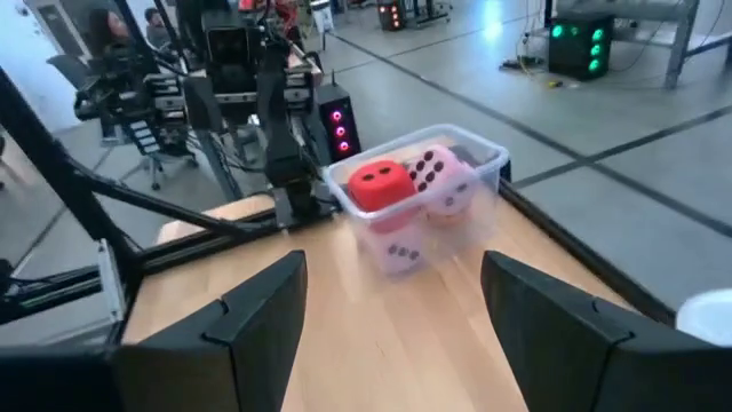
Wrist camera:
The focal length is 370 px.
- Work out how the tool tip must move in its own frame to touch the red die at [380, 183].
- right by 1.2 centimeters, then down by 10.1 centimeters, then forward by 40.1 centimeters
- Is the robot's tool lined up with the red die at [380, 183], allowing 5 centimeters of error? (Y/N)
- N
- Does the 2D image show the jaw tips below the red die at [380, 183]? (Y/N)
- Y
